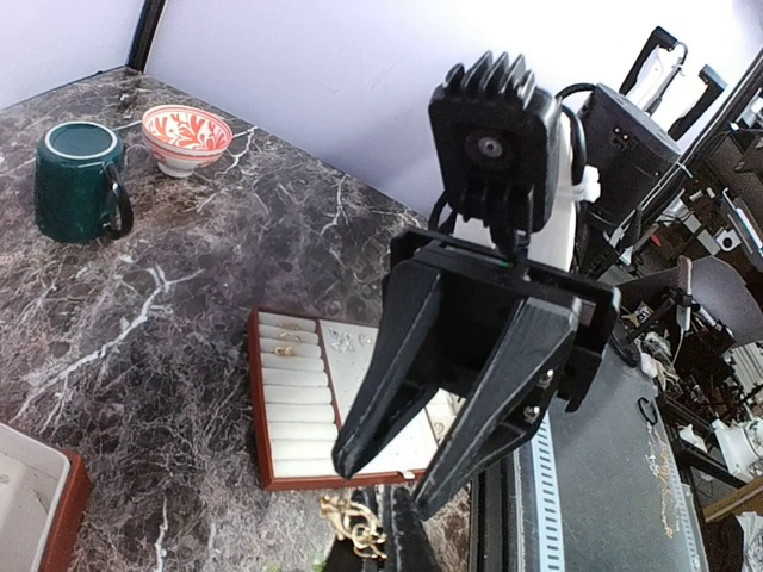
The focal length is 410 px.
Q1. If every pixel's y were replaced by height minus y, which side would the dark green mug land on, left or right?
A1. left

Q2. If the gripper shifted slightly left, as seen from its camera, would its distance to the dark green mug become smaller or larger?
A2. smaller

